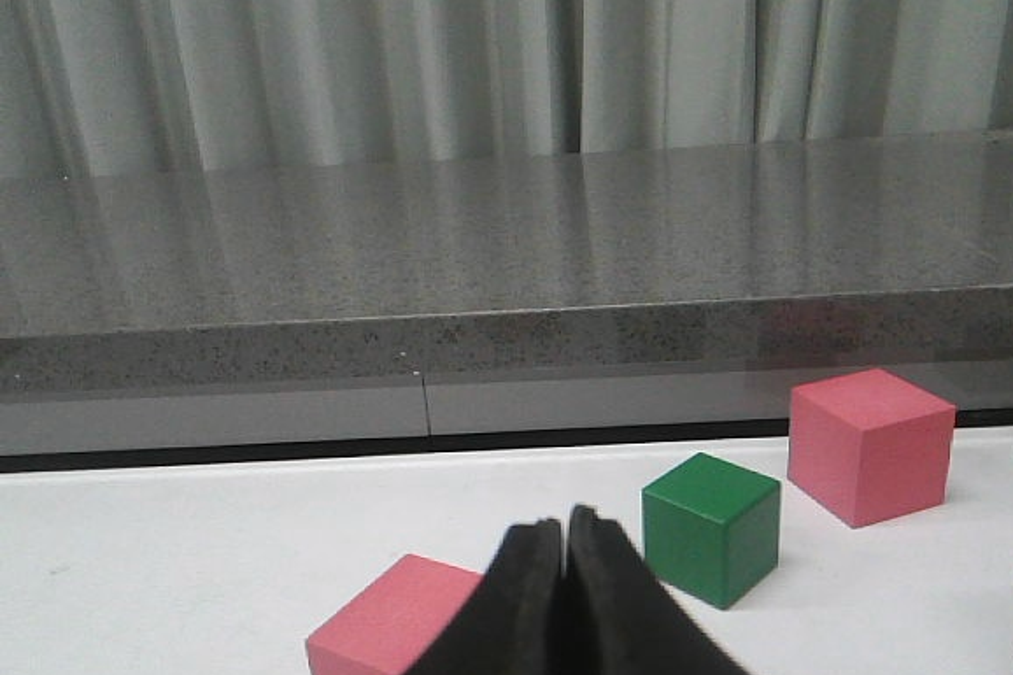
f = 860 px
**Question:** What's the as-the-crow-flies distance from the pink cube seen at (870, 433) to the green cube seen at (710, 512)? Give it in inches.
**Answer:** 4.2

**Question:** Report the depth value at the green cube seen at (710, 512). Give it in inches.
**Answer:** 15.5

**Question:** How far does the pink cube seen at (870, 433) lie from the point of view of this shot? Give it in inches.
**Answer:** 17.4

**Question:** Would you say the green cube seen at (710, 512) is wider than 2 inches?
**Answer:** Yes

